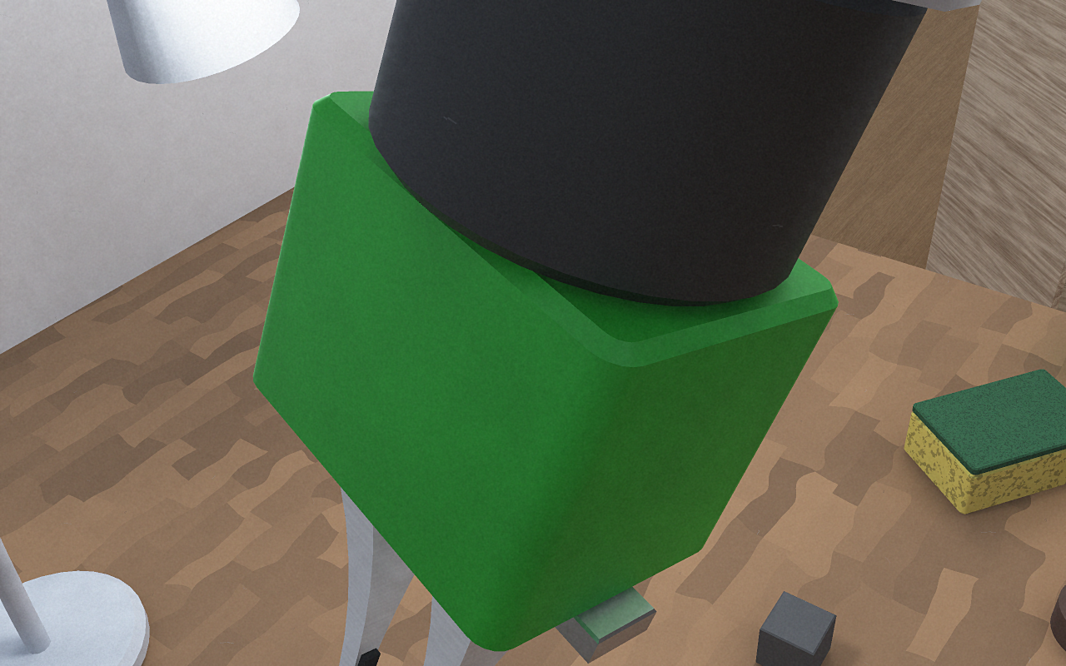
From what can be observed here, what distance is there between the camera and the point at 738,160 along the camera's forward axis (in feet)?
0.433

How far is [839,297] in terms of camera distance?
850mm

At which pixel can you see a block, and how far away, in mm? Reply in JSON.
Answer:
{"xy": [795, 633], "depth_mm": 561}

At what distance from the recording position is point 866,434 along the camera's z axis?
2.369ft

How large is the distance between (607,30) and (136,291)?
862mm

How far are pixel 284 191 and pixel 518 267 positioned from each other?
933mm

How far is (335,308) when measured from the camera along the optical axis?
0.174 m

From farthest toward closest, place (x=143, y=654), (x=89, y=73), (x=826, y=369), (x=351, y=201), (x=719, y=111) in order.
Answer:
(x=89, y=73) > (x=826, y=369) > (x=143, y=654) > (x=351, y=201) > (x=719, y=111)

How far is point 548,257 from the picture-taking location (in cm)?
13.8

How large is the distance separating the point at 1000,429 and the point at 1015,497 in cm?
4.4

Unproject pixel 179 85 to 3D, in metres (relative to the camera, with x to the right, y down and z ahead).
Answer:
(-0.300, -0.210, 0.899)

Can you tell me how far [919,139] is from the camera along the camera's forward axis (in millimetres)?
2925

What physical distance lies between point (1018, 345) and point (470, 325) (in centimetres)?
73.8

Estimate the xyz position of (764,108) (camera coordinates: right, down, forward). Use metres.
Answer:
(0.028, -0.027, 0.128)

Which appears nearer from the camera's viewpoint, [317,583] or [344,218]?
[344,218]

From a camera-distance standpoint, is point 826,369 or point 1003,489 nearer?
point 1003,489

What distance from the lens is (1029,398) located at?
0.682 metres

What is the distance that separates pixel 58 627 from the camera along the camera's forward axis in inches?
23.85
